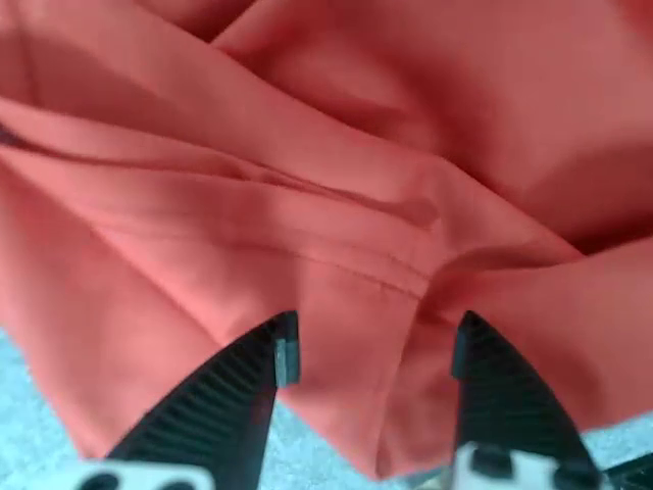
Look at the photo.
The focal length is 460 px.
Question: what's the gap in depth from pixel (563, 448) to pixel (246, 386)
No need to be exact.
Answer: About 0.02 meters.

Question: what's the gap in depth from pixel (251, 394) to pixel (626, 448)
No need to be exact.
Answer: About 0.13 meters.

Question: what's the gap in depth from pixel (567, 455) to pixel (640, 447)
No need to be exact.
Answer: About 0.15 meters.

Question: Is the gap between the camera and pixel (615, 446) smaller than 0.4 meters? (Y/N)
Answer: Y.

Question: Give an estimate of the distance between pixel (563, 448) and pixel (615, 446). No need to be exact.
Answer: About 0.19 meters apart.

